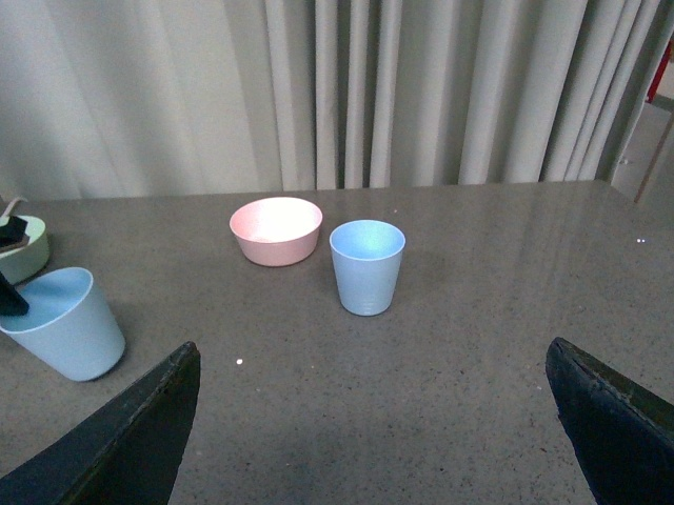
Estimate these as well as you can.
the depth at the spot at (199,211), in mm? Around 662mm
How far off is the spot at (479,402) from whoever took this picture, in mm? Around 354mm
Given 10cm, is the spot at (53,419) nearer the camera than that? No
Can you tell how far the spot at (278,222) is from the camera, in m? Around 0.594m
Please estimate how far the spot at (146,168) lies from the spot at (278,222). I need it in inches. Around 10.9in
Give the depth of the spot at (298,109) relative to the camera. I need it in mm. Around 636mm
